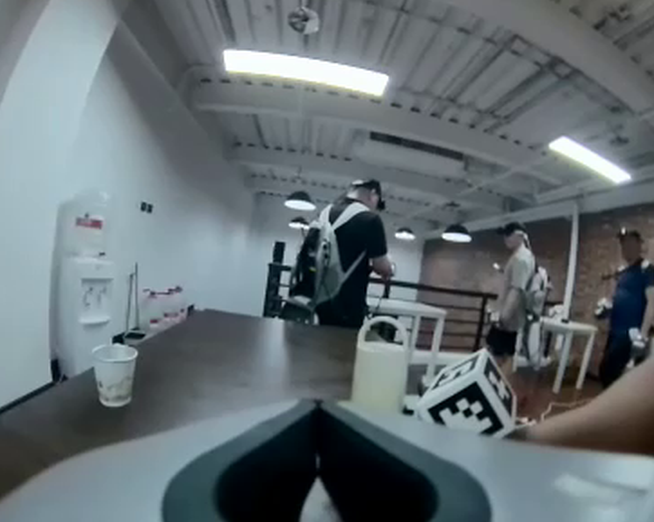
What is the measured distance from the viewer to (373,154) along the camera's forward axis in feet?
11.152

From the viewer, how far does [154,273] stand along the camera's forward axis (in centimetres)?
253.8

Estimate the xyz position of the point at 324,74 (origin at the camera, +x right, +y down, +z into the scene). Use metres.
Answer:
(-0.007, -1.261, 1.650)

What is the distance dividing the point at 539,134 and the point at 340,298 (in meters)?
3.157

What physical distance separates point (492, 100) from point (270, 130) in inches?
110.42

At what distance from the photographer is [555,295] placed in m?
3.256

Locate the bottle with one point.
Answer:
[380,365]

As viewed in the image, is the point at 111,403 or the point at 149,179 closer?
the point at 111,403

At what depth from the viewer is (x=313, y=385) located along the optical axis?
24.08 inches

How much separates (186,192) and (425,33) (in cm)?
291.9

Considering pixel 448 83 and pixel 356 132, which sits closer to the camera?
pixel 448 83

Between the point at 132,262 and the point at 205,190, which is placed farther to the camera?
the point at 205,190

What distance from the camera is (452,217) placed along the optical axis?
16.329 ft

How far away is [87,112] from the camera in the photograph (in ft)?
4.274

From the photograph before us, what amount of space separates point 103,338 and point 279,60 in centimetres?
222.1

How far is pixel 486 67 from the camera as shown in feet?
6.143

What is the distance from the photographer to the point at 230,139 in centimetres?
397.9

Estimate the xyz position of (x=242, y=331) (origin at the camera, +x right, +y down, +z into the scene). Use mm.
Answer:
(-311, 261, 957)
